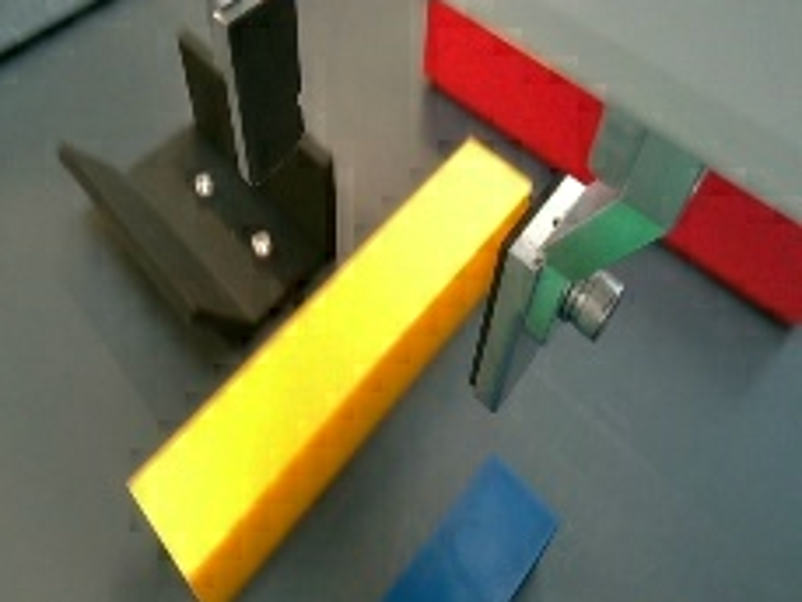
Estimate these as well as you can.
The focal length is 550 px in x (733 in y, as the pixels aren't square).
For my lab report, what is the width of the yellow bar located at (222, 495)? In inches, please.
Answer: I'd estimate 2.1in.
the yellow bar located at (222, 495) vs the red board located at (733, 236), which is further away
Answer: The red board, I'd say.
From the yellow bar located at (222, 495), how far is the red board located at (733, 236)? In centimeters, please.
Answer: The distance is about 25.0cm.
